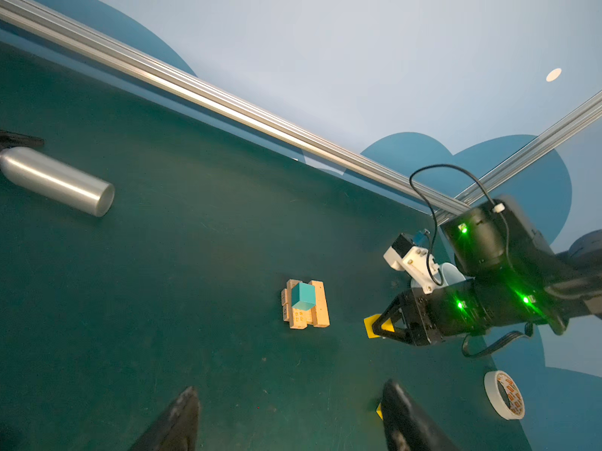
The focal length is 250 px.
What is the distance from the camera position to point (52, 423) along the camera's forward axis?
21.8cm

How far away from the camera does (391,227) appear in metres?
0.734

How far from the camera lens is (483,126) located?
673mm

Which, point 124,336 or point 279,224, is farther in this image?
point 279,224

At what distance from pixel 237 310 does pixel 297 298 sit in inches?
3.63

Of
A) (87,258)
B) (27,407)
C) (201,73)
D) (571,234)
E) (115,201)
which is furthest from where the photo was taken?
(571,234)

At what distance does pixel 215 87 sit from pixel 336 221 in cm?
36.4

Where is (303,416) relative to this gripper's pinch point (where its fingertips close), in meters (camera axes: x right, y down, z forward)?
(0.008, 0.197, 0.251)

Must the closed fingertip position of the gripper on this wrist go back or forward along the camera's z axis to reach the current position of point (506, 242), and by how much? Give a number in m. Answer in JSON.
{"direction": "forward", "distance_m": 0.161}

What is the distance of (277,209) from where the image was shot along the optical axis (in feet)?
1.751

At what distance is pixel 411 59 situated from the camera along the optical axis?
1.764ft

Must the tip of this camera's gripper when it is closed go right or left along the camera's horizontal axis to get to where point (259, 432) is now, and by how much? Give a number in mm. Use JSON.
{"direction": "left", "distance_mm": 49}

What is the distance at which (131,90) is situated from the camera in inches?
19.90

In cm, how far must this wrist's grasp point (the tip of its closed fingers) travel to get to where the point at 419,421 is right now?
4.4

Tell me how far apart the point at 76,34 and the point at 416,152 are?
2.404 ft

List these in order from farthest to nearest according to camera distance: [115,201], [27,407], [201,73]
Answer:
[201,73] > [115,201] > [27,407]

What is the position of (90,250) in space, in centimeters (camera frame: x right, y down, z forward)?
(-27.6, 3.0, 31.6)

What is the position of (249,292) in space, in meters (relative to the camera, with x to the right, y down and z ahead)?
(-0.085, 0.104, 0.400)

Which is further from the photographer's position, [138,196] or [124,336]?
[138,196]

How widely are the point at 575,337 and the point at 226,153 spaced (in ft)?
2.854

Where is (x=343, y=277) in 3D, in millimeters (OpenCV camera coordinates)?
(88, 107, 529)

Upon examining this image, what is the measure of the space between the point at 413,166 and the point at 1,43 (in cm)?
87.7

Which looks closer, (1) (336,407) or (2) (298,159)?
(1) (336,407)

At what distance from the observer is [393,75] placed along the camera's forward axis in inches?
21.89

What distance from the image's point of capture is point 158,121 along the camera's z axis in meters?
0.497

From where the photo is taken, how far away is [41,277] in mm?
276

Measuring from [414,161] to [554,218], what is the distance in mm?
366
